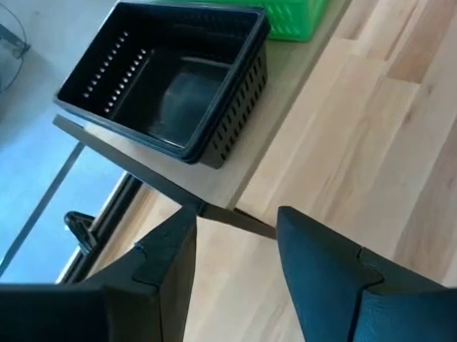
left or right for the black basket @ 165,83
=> Left.
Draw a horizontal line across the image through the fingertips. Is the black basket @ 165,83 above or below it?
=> Above.
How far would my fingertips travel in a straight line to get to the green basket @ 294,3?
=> 180 mm.
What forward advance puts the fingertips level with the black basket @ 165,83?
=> 216 mm.
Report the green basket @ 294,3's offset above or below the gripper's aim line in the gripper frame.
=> 86 mm up.
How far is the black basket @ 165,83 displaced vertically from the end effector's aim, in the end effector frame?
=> 25 mm up.
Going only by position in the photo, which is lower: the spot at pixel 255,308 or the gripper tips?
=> The spot at pixel 255,308.
